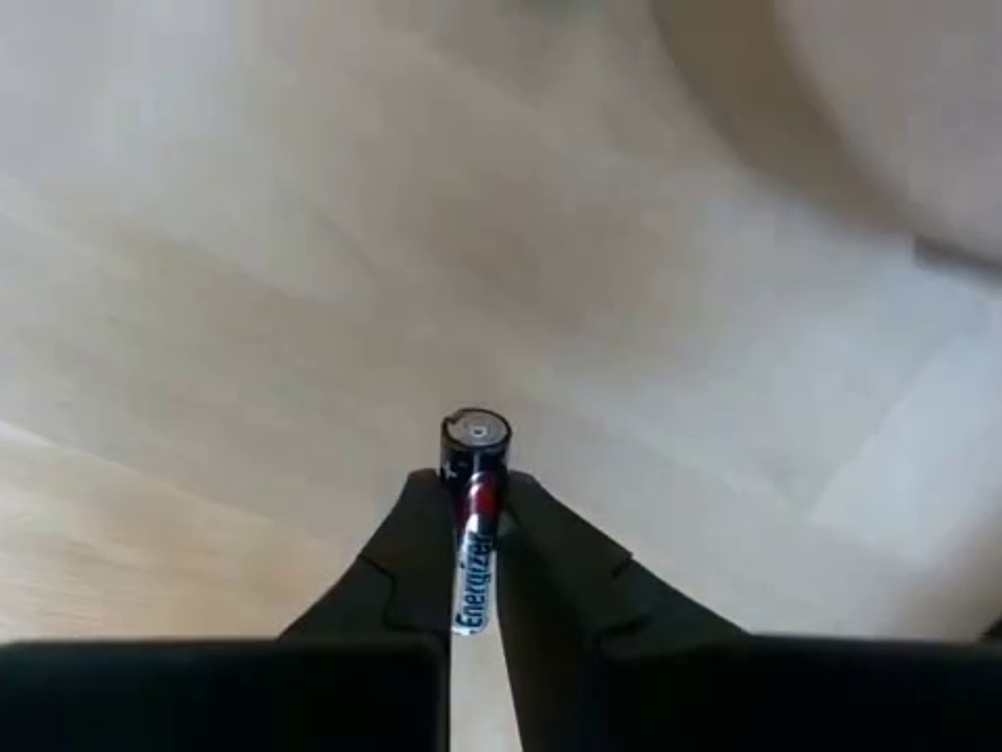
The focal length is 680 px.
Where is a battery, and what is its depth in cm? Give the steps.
Position in the image: (474, 429)
Endpoints: (466, 634), (477, 409)
Size in the image = sqrt((477 - 466)^2 + (634 - 409)^2) = 225 px
Real size ≈ 3.3 cm
Distance = focal length * real size / size in the image = 680 * 3.3 / 225 = 10.0 cm
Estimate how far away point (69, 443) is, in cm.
13.0
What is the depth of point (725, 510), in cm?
14.1
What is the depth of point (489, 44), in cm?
10.5
